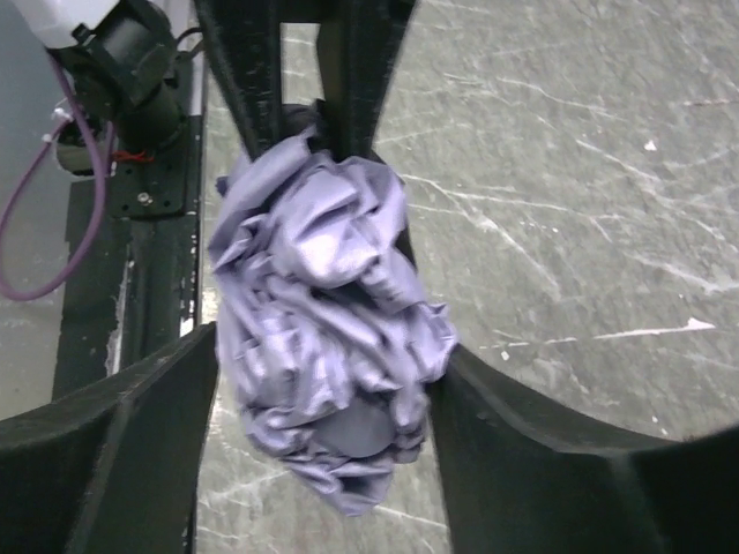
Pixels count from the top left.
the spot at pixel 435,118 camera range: 509 mm
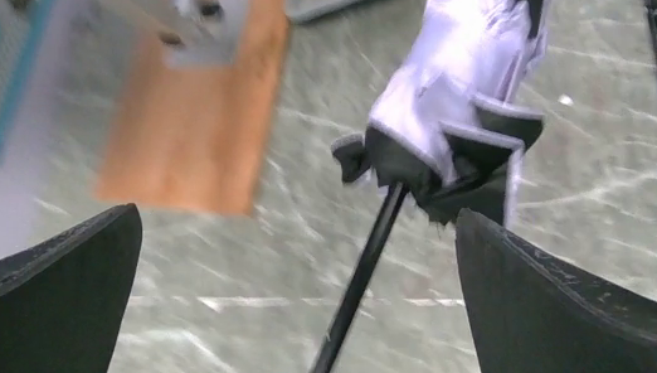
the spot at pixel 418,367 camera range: 463 mm
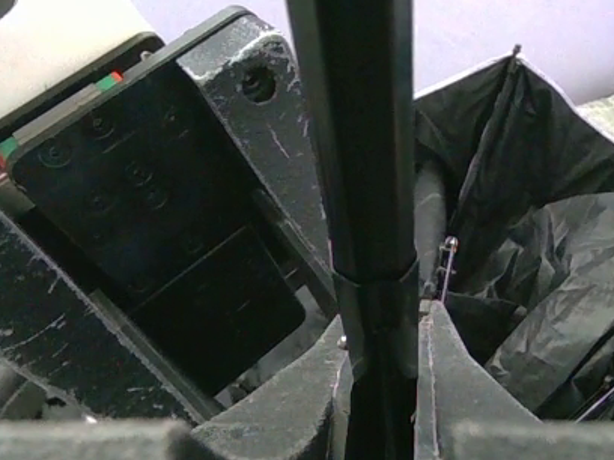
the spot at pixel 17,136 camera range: 142 mm
